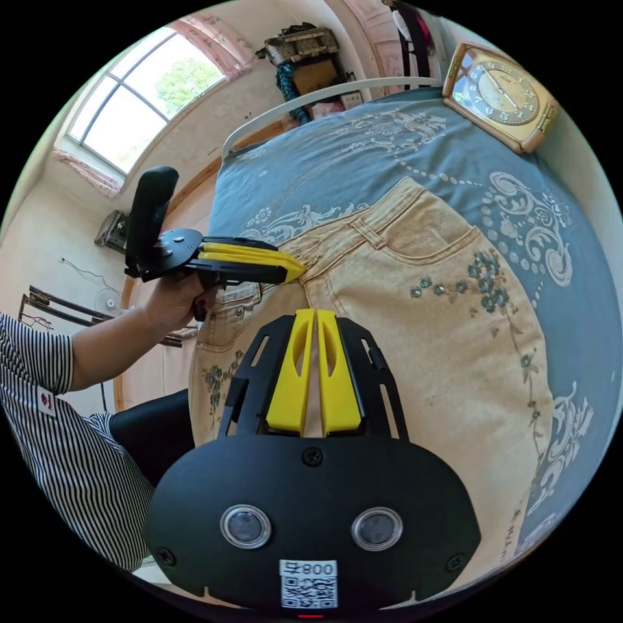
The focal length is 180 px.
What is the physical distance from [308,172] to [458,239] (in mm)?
333

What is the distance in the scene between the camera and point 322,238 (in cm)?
26.3

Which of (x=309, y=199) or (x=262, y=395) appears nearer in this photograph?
(x=262, y=395)

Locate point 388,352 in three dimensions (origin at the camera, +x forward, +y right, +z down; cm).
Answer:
(18.9, 8.3, 3.9)

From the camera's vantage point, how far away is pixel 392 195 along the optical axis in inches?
9.30

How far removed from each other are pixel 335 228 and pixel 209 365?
0.295 metres

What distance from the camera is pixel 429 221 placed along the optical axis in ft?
0.651

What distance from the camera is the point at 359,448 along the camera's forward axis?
0.046 meters

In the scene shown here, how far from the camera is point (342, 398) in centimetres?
6.8

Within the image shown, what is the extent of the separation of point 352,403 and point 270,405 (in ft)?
0.105

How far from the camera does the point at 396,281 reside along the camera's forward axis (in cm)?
20.2

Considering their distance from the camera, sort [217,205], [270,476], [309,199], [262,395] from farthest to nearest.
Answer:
[217,205]
[309,199]
[262,395]
[270,476]

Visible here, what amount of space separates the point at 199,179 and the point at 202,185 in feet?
0.441

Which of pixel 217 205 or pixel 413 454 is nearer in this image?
pixel 413 454

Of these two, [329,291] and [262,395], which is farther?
[329,291]

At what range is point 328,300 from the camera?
0.226 metres

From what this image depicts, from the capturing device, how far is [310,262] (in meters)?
0.250

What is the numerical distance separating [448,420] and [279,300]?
262mm

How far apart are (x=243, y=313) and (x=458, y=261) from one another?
303mm

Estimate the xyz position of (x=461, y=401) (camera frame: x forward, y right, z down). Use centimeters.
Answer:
(15.3, 16.9, 9.6)

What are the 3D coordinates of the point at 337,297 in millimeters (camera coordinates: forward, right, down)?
(221, 30, -25)

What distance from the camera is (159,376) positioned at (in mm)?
1388

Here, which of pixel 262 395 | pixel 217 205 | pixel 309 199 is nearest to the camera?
pixel 262 395
